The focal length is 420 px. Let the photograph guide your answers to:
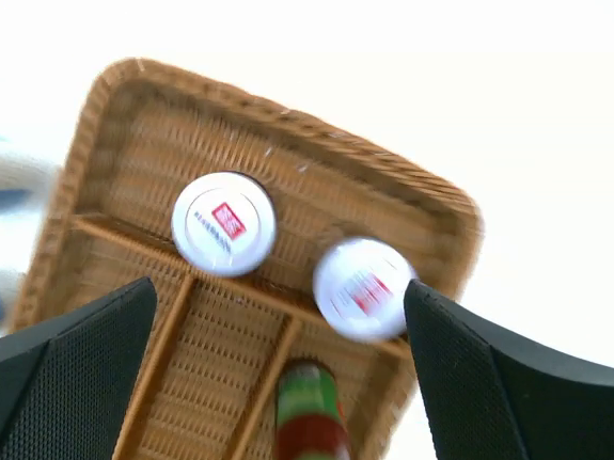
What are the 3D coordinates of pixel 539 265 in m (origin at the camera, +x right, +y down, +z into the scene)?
(0.205, 0.031, 0.371)

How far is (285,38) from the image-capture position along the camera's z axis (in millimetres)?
332

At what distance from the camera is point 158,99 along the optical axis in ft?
1.053

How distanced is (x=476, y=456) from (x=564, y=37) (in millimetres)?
369

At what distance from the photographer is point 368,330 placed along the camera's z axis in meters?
0.264

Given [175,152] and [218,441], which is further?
[218,441]

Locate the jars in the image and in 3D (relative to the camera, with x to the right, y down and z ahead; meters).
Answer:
(223, 223), at (-0.050, -0.004, 0.248)

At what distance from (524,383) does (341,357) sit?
30.7 cm

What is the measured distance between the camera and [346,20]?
1.091ft

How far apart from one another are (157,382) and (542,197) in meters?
0.368

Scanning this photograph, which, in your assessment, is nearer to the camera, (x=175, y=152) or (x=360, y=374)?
(x=175, y=152)

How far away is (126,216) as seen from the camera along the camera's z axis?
1.106ft

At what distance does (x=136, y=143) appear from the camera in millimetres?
331

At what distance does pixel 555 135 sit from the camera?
356mm

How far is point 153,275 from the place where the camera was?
34.7cm

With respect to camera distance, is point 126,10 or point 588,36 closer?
point 126,10

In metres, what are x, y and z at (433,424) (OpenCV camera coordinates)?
(0.036, 0.056, 0.118)
